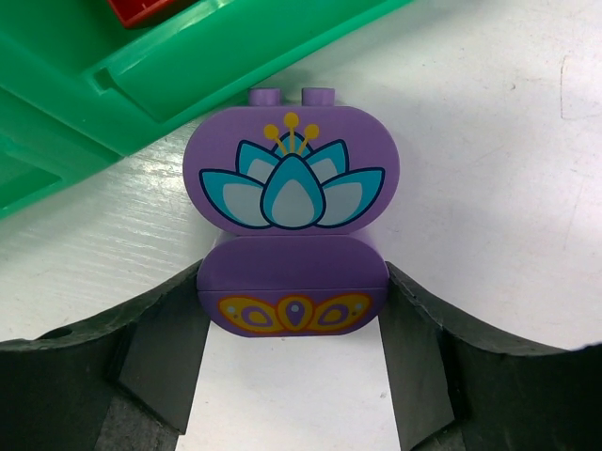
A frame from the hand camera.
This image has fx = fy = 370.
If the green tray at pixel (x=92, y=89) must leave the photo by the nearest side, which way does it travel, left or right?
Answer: left
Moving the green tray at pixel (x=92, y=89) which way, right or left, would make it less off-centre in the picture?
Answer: right
